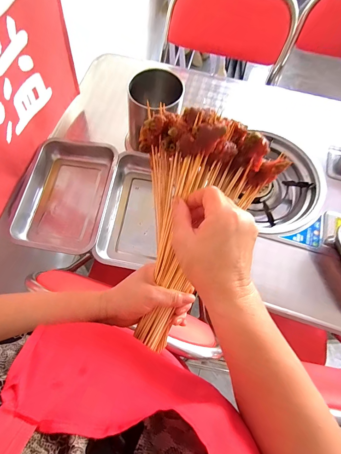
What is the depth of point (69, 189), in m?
0.665
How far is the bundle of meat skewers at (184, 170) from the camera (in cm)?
32.3
